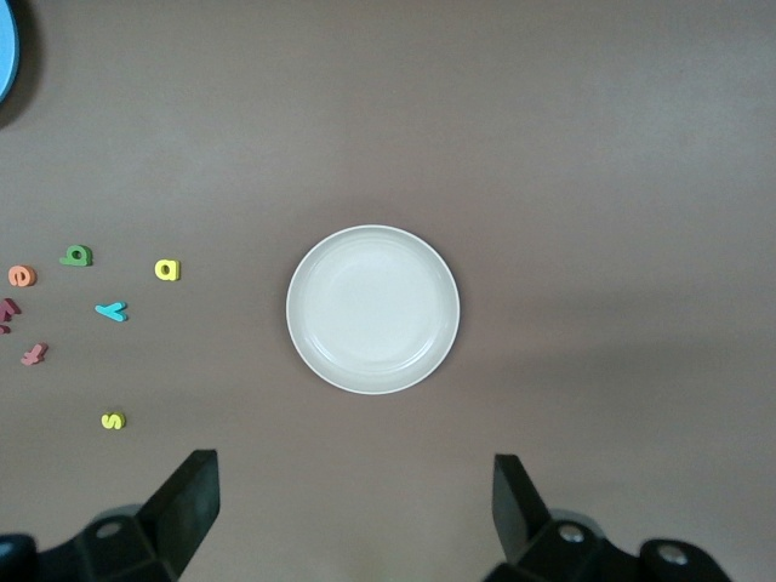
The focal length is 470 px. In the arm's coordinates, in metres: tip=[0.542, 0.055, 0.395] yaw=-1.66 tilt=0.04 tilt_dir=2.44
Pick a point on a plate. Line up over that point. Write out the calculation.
Plate: pixel (372, 306)
Where the gripper would land: (387, 292)
Gap right in the picture ≈ -0.017 m
Gap up in the picture ≈ -0.017 m
Picture right, in the arm's axes = (cos(yaw), sin(yaw)) = (cos(-1.66), sin(-1.66)) = (-0.089, -0.996)
Picture up, in the arm's axes = (-sin(yaw), cos(yaw)) = (0.996, -0.089)
Move = gap right * picture right + gap up * picture up = -0.017 * (-0.089, -0.996) + (-0.017) * (0.996, -0.089) = (-0.015, 0.018) m
New position = tip + move = (0.542, 0.055) + (-0.015, 0.018) = (0.527, 0.073) m
Length of the move = sqrt((-0.015)^2 + 0.018^2) = 0.023 m
Lined up already (within 0.02 m)? 0.023 >= 0.02, so no
